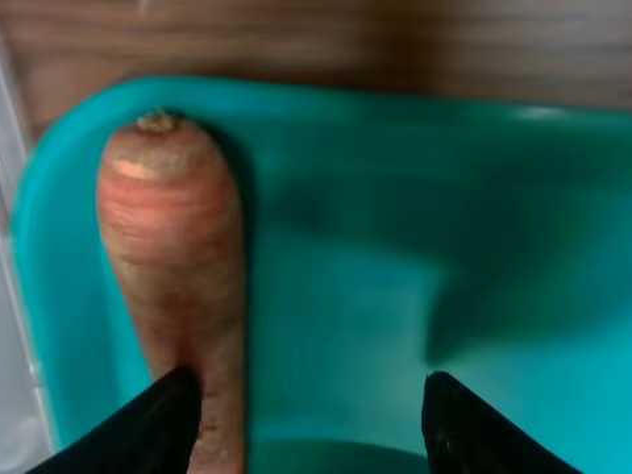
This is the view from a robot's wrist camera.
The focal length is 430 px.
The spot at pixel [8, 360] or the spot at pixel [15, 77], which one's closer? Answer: the spot at pixel [15, 77]
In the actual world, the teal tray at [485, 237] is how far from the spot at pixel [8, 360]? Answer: roughly 6.0 in
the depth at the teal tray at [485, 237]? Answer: roughly 3.6 in
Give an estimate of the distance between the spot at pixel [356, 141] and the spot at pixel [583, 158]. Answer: roughly 1.7 in
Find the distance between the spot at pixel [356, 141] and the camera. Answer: roughly 3.4 in
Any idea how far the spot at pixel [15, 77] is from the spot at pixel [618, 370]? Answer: roughly 6.2 in
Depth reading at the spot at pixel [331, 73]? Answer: roughly 3.5 in
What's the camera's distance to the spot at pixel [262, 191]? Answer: roughly 3.9 in
